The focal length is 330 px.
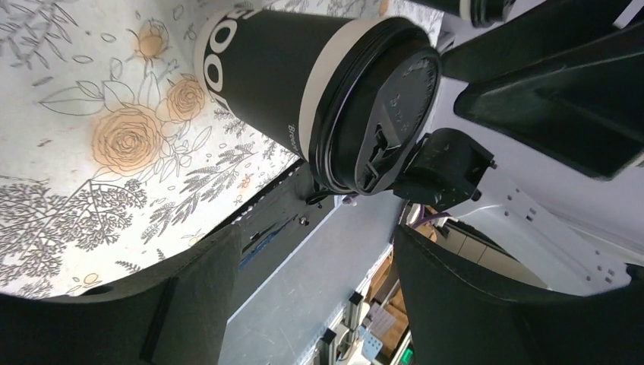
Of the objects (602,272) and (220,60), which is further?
(602,272)

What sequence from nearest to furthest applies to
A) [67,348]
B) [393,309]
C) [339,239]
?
[67,348]
[339,239]
[393,309]

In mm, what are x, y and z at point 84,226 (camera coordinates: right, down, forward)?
(-135, 23, 182)

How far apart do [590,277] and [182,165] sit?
1.342 feet

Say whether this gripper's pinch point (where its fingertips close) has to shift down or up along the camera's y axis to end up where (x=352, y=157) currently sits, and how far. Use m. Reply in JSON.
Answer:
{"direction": "up", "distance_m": 0.031}

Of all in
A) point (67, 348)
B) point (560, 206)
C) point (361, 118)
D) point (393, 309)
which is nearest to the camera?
point (67, 348)

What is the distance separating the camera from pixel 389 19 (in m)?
0.138

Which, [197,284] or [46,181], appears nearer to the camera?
[197,284]

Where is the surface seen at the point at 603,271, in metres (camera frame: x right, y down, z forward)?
(0.299, 0.091, 0.345)

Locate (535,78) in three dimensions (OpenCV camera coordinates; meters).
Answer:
(0.092, -0.047, 0.141)

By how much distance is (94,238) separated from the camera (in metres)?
0.190

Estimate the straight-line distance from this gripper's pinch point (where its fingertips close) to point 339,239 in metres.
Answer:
0.391

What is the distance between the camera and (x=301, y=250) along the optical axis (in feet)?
1.405

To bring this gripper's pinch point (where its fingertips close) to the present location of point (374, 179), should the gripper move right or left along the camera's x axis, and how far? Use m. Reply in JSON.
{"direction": "right", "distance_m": 0.028}

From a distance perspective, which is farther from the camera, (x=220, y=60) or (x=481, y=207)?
(x=481, y=207)

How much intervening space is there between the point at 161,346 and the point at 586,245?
0.431 meters

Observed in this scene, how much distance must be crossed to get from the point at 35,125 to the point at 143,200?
0.239 ft

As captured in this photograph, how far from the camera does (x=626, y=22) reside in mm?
170

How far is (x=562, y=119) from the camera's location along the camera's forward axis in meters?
0.152

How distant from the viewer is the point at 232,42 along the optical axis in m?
0.171

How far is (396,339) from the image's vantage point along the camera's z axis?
332.2 centimetres

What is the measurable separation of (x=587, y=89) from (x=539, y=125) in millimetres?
23

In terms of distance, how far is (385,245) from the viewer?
0.839m

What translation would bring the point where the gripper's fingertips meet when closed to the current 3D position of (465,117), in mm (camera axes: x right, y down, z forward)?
(71, -52, 10)

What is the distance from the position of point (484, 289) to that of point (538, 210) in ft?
1.143

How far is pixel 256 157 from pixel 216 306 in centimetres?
18.1

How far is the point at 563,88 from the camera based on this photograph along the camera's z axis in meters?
0.142
